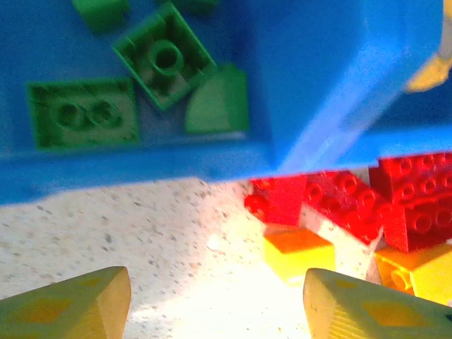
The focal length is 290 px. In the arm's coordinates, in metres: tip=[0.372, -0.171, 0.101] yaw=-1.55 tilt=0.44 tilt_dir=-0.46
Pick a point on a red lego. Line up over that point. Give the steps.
Red lego: pixel (416, 182)
Where the gripper would land: (186, 220)
Offset right in the picture ≈ 0.144 m
Offset up in the picture ≈ 0.023 m
Picture right, in the arm's axes = (cos(yaw), sin(yaw)) = (cos(-1.55), sin(-1.55)) = (0.021, -1.000)
Picture up, in the arm's axes = (-sin(yaw), cos(yaw)) = (1.000, 0.021)
Move = offset right * picture right + offset up * picture up = 0.144 * (0.021, -1.000) + 0.023 * (1.000, 0.021) = (0.026, -0.144) m
Goal = tip + move = (0.372, -0.171) + (0.026, -0.144) = (0.398, -0.315) m
Length of the move = sqrt(0.026^2 + (-0.144)^2) = 0.146 m
Lined up to begin with (within 0.02 m)? 0.146 >= 0.02, so no
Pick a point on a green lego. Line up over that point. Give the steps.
Green lego: pixel (169, 62)
Where the gripper would land: (186, 220)
Offset right in the picture ≈ -0.011 m
Offset up in the picture ≈ 0.083 m
Picture right, in the arm's axes = (cos(yaw), sin(yaw)) = (cos(-1.55), sin(-1.55)) = (0.021, -1.000)
Picture up, in the arm's axes = (-sin(yaw), cos(yaw)) = (1.000, 0.021)
Move = offset right * picture right + offset up * picture up = -0.011 * (0.021, -1.000) + 0.083 * (1.000, 0.021) = (0.083, 0.013) m
Goal = tip + move = (0.372, -0.171) + (0.083, 0.013) = (0.455, -0.158) m
Length of the move = sqrt(0.083^2 + 0.013^2) = 0.084 m
Lined up to begin with (within 0.02 m)? 0.084 >= 0.02, so no
